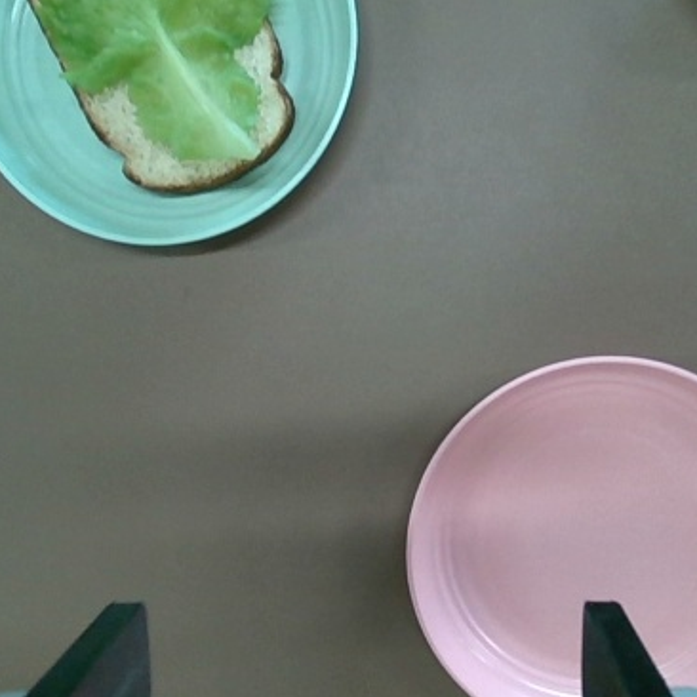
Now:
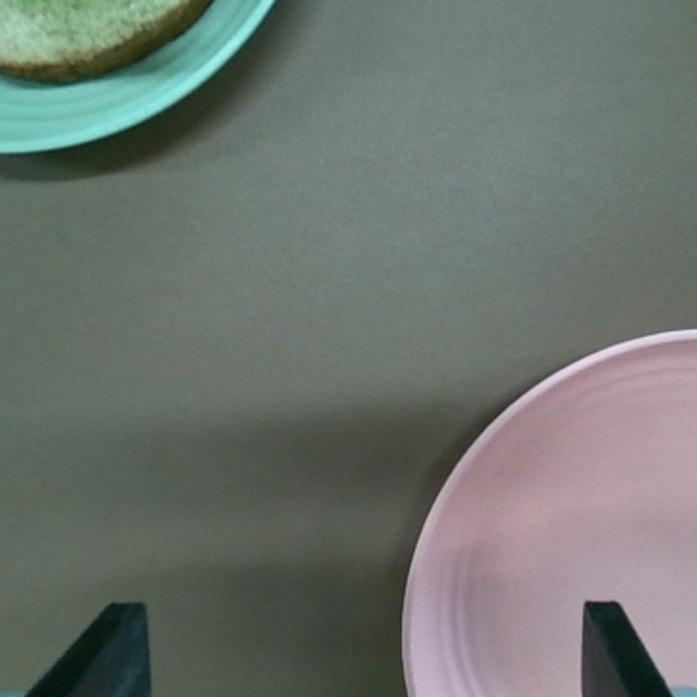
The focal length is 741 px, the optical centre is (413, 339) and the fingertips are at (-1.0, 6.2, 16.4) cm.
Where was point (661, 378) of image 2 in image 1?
[580, 387]
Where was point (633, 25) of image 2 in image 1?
[565, 149]
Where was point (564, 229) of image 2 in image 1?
[517, 286]
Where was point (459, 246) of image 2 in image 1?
[446, 298]
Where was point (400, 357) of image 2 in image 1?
[405, 374]
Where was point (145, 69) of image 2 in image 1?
[242, 184]
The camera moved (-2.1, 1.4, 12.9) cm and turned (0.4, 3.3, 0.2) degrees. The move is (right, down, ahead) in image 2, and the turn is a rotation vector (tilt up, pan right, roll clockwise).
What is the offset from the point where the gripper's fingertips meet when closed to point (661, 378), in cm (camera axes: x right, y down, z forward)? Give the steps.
Match in image 1: (580, 387)
Lens distortion: small
Corrected for the turn = (580, 387) rotated by (-0.4, -3.3, -0.2) degrees = (536, 391)
Parallax in x = 536 − 661 = -125 px
Pixels from centre = 536 − 413 = 123 px
Depth = (focal length × move right − pixels from centre × move ahead) ÷ parallax = (741 × (-2.1) − 123 × 12.9) ÷ (-125) = (-1556.1 − 1586.7) ÷ (-125) = -3142.8 ÷ (-125) = 25.1 cm
Right of the camera = (x − centre x) × depth ÷ focal length = (661 − 413) × 25.1 ÷ 741 = 8.4 cm
Down from the camera = (y − centre y) × depth ÷ focal length = (378 − 339) × 25.1 ÷ 741 = 1.3 cm
Offset = (right, down, depth) − fingertips = (8.4, 1.3, 25.1) − (-1.0, 6.2, 16.4) = (9.4, -4.9, 8.7) cm
Between the fingers? no
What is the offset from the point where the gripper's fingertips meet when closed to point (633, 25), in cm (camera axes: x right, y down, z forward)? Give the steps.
Match in image 1: (565, 149)
Lens distortion: small
Corrected for the turn = (565, 149) rotated by (-0.4, -3.3, -0.2) degrees = (520, 156)
Parallax in y = 156 − 25 = 131 px
Pixels from centre = 156 − 339 = -183 px
Depth = (focal length × move down − pixels from centre × move ahead) ÷ parallax = (741 × 1.4 − (-183) × 12.9) ÷ 131 = (1037.4 − (-2360.7)) ÷ 131 = 3398.1 ÷ 131 = 25.9 cm
Right of the camera = (x − centre x) × depth ÷ focal length = (633 − 413) × 25.9 ÷ 741 = 7.7 cm
Down from the camera = (y − centre y) × depth ÷ focal length = (25 − 339) × 25.9 ÷ 741 = -11.0 cm
Offset = (right, down, depth) − fingertips = (7.7, -11.0, 25.9) − (-1.0, 6.2, 16.4) = (8.7, -17.2, 9.5) cm
Between the fingers? no
